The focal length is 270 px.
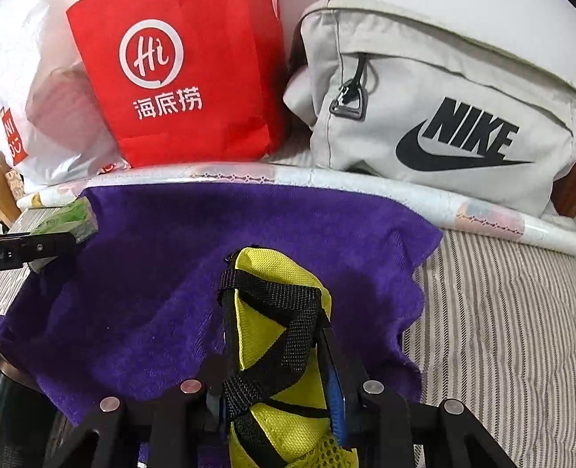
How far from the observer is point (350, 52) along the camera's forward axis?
0.650 ft

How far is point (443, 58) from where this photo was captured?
16.8 cm

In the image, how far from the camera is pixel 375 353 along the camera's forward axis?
5.11 inches

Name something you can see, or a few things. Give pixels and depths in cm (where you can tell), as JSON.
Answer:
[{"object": "dark box", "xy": [8, 425]}, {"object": "yellow mesh pouch", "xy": [277, 363]}, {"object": "purple towel", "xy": [171, 275], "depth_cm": 20.6}]

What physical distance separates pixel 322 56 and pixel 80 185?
0.325 m

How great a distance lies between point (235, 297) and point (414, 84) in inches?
8.38

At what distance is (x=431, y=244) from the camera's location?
0.176 metres

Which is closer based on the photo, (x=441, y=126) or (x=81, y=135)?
(x=441, y=126)

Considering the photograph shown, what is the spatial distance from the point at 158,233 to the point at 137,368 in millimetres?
130

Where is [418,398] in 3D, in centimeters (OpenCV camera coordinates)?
(6.8, 8.2, 10.9)

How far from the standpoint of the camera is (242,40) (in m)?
0.204

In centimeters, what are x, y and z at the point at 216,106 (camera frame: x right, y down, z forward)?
(-7.3, -13.7, 25.8)

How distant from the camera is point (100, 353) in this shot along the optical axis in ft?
0.519

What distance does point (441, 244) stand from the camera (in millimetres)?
216

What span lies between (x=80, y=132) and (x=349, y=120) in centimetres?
35.4

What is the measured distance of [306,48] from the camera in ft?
0.701

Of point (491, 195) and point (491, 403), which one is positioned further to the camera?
point (491, 195)

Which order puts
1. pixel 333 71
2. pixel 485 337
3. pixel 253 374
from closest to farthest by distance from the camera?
pixel 253 374 < pixel 485 337 < pixel 333 71
